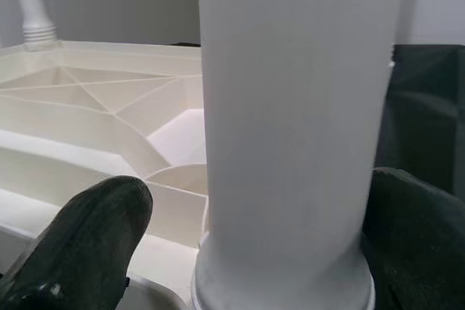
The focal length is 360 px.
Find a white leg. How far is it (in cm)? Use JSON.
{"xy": [300, 15], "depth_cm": 5.5}
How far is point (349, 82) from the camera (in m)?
0.060
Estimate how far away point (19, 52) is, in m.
0.454
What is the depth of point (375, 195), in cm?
8.3
